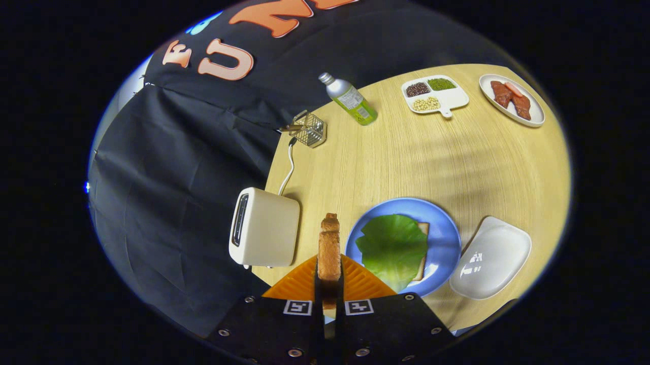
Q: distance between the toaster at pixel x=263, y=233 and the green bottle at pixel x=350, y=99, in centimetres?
42.0cm
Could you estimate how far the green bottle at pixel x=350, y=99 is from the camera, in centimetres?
33.3cm
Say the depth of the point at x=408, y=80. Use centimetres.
36.8cm
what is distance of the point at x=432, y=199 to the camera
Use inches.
10.0in
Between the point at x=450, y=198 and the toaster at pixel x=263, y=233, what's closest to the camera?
the point at x=450, y=198
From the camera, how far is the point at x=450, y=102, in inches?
9.8in
